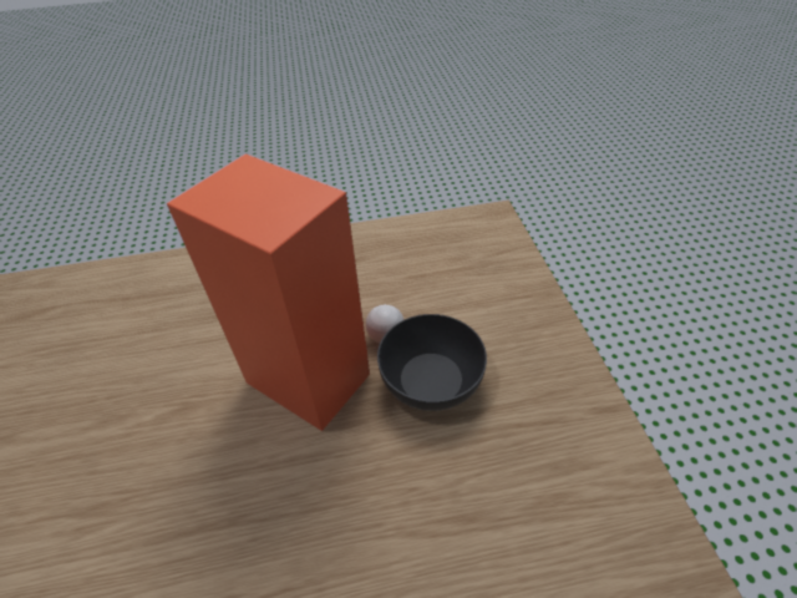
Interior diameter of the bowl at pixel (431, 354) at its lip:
10 centimeters
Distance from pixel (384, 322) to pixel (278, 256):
22 centimeters
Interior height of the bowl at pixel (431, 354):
4 centimeters
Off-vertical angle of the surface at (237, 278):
0 degrees
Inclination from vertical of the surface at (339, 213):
0 degrees
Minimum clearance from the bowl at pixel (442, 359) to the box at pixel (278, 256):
1 centimeter
